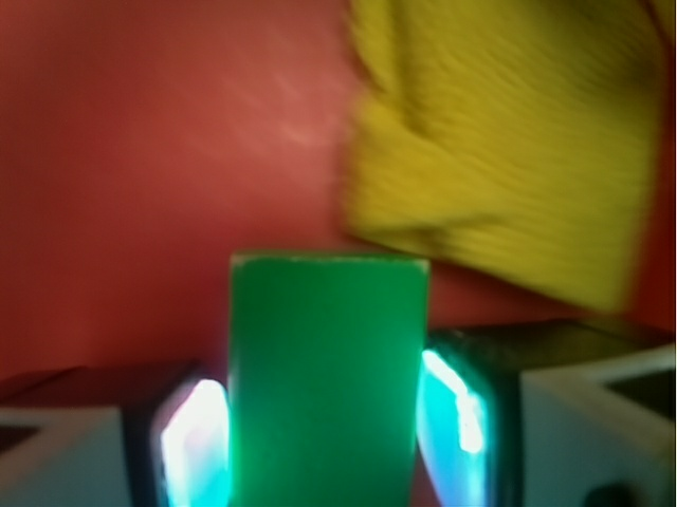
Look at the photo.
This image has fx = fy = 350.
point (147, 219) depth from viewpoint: 3.1 inches
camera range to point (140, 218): 3.1 inches
